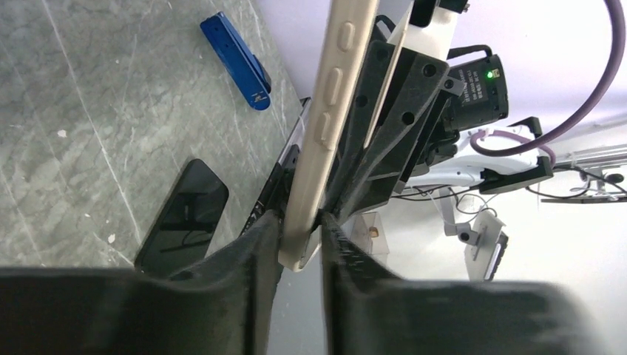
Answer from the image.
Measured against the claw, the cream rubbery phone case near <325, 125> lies right.
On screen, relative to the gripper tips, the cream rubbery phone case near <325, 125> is higher.
